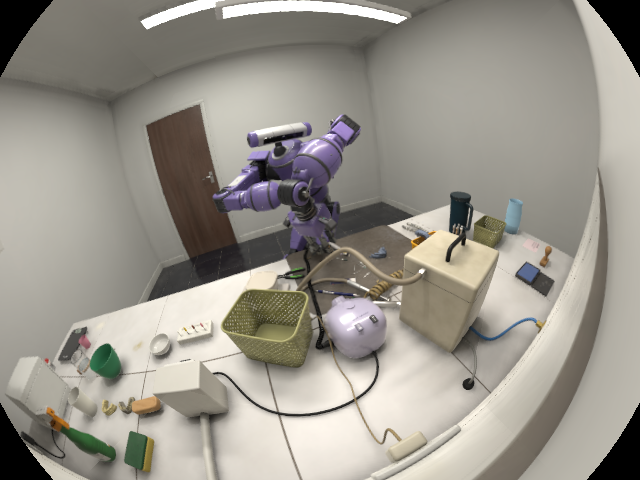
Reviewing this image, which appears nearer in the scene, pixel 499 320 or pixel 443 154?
pixel 499 320

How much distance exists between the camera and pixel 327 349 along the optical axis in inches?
18.61

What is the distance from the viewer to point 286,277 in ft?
2.443

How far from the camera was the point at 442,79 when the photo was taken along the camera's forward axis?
1520 mm

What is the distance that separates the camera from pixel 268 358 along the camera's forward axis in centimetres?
43.7

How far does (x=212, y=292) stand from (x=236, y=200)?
386 mm

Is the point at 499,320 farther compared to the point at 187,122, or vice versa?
the point at 187,122

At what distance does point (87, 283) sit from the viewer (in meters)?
1.047

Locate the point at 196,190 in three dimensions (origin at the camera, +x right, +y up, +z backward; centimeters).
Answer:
(-161.7, 64.8, -246.4)

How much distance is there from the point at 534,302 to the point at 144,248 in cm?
354.4

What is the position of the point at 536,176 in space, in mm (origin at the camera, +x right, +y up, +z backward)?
(1721, 505, -1045)

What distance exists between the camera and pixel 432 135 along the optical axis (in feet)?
6.598

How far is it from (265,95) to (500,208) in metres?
2.941

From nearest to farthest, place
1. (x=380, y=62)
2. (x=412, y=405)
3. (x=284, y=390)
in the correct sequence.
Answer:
1. (x=412, y=405)
2. (x=284, y=390)
3. (x=380, y=62)

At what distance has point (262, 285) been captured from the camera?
2.116 feet

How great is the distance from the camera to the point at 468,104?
140.5cm

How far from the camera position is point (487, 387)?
0.276 meters

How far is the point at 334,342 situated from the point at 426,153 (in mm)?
2488

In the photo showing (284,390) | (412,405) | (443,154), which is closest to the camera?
(412,405)

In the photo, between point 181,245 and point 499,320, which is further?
point 181,245

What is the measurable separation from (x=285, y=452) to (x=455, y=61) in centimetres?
268.6

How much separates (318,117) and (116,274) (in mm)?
3120

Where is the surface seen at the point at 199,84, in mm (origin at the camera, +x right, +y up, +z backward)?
(-1508, 1946, -1915)
